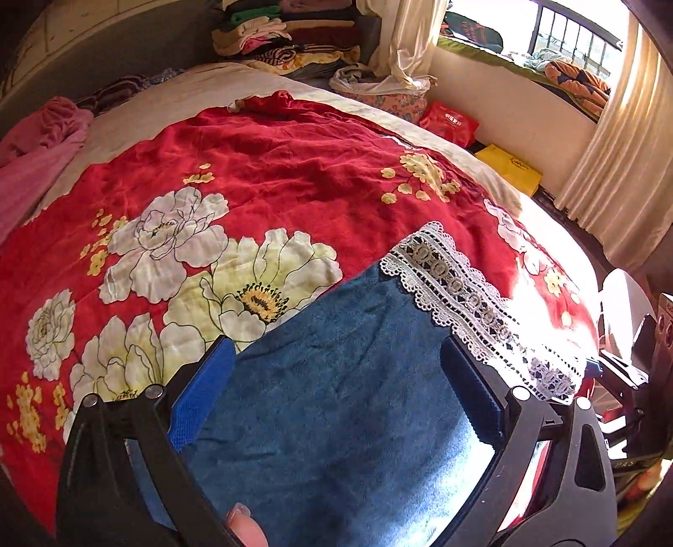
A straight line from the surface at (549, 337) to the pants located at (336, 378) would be 21 cm long.
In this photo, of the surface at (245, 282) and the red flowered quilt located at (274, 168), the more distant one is the red flowered quilt located at (274, 168).
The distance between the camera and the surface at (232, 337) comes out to 18 cm.
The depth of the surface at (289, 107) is 41 cm.
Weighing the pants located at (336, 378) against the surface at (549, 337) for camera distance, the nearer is the pants located at (336, 378).
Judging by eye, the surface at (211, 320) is 18 cm from the camera.
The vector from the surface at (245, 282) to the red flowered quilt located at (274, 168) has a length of 17 cm.
